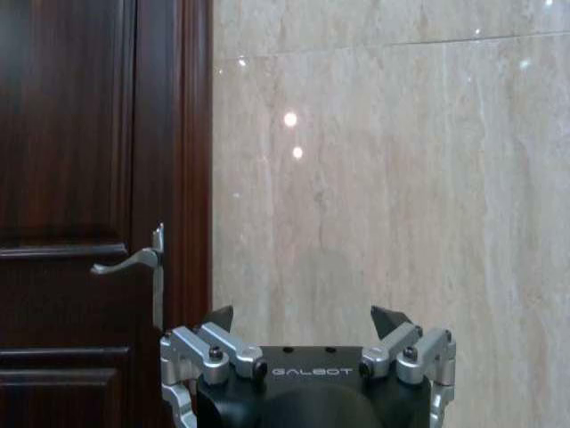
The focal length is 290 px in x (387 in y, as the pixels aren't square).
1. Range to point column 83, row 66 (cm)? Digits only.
55.9
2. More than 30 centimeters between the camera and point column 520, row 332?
yes
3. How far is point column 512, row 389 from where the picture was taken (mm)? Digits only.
359
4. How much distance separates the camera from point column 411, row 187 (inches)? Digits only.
15.4
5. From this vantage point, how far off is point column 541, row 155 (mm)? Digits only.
373
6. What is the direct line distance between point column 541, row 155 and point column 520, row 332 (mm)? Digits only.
173
